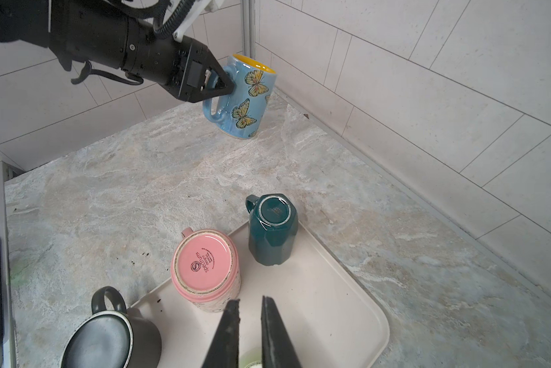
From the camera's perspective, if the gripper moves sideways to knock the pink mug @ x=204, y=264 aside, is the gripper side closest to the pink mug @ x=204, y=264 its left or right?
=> left
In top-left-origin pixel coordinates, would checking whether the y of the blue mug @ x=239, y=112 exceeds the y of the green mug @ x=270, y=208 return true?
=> no
